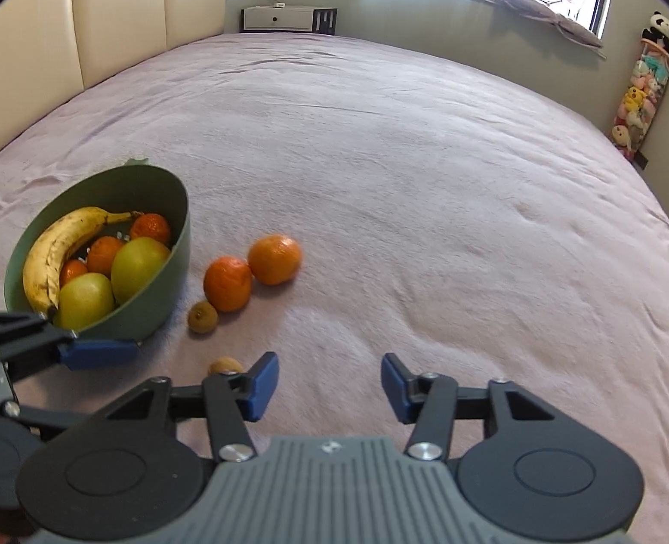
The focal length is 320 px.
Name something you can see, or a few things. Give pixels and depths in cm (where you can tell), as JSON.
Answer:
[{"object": "pink bed cover", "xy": [422, 187], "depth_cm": 40.1}, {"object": "green bowl", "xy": [183, 234], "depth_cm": 21.2}, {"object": "cream headboard", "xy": [99, 37]}, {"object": "white cabinet", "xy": [284, 18], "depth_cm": 143.2}]

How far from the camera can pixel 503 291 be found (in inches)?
11.54

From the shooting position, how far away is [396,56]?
1003 mm

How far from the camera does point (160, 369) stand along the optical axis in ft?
0.722

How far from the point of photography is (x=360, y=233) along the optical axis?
1.085ft

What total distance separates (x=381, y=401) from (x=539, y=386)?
145 millimetres

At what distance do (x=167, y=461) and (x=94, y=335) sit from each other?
0.168 metres

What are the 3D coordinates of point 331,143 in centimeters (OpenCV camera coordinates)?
(-0.4, -19.3, 46.0)

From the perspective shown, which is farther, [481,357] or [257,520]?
[481,357]

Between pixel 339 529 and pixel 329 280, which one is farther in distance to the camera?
pixel 329 280

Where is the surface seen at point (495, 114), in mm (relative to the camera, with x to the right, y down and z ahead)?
(406, -403, 673)

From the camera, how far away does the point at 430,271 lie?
0.303 metres

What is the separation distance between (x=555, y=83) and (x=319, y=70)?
1791 millimetres

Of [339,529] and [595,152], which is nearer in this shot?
[339,529]

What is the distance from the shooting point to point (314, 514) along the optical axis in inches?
1.61

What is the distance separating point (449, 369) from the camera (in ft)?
0.777

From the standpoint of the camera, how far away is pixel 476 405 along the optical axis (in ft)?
0.264

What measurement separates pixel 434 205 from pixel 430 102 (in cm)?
42.5
